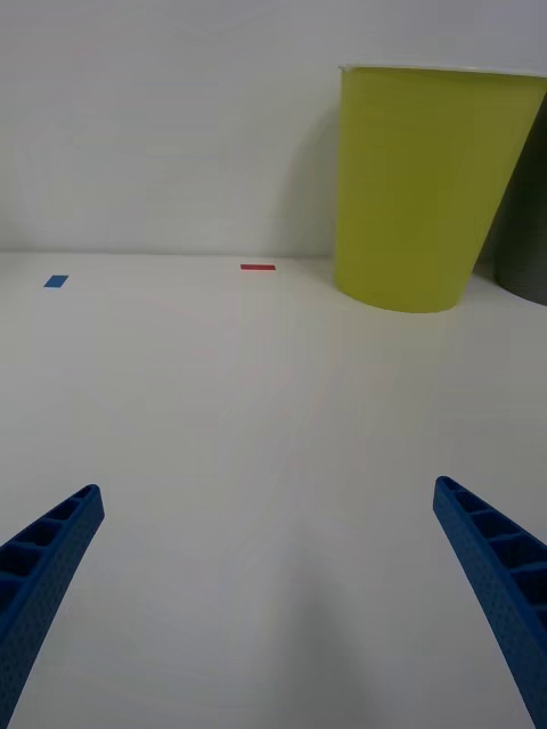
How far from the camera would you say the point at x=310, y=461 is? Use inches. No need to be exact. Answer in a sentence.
The point at x=310, y=461 lies at roughly 11 in from the camera.

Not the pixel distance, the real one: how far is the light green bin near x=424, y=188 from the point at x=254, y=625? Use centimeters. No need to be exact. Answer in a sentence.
The estimated distance from the point at x=254, y=625 to the light green bin near x=424, y=188 is 40 cm.

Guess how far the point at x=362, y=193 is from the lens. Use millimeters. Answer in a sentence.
The range from the camera to the point at x=362, y=193 is 461 mm.

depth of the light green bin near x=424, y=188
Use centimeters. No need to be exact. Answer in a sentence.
Seen from the camera, the light green bin near x=424, y=188 lies at a depth of 43 cm.

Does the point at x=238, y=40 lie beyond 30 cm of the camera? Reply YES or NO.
YES

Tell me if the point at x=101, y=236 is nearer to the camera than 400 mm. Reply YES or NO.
NO

